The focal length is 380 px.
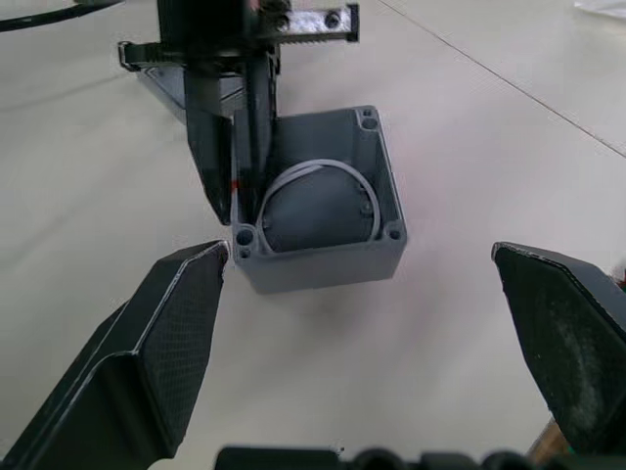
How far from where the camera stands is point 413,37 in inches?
11.43

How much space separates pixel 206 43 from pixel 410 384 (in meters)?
0.161

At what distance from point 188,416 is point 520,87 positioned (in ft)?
0.937

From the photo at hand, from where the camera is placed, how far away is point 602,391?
63 millimetres

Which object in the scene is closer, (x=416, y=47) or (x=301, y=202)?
(x=301, y=202)

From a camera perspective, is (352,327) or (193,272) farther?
(352,327)

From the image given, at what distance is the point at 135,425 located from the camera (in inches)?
2.47

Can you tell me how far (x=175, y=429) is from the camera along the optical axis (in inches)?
2.74

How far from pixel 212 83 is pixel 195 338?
0.120m

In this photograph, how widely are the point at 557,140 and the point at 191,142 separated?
220 millimetres

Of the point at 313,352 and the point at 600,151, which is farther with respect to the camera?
the point at 600,151

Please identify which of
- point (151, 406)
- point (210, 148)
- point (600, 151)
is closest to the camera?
point (151, 406)

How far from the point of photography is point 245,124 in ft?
0.524

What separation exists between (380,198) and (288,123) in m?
0.056

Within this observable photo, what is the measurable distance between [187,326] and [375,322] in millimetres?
116

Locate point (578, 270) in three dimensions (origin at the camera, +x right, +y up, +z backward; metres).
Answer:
(0.052, -0.008, -0.075)

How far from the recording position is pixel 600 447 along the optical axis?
0.063m

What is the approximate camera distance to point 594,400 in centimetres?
6.5

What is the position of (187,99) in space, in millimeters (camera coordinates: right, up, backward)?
(-52, 56, -159)

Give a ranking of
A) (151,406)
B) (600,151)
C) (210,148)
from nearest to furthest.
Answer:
(151,406)
(210,148)
(600,151)

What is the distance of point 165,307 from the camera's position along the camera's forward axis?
68 mm

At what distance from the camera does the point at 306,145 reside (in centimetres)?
19.2

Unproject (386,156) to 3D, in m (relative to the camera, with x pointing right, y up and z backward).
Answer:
(0.033, 0.034, -0.171)
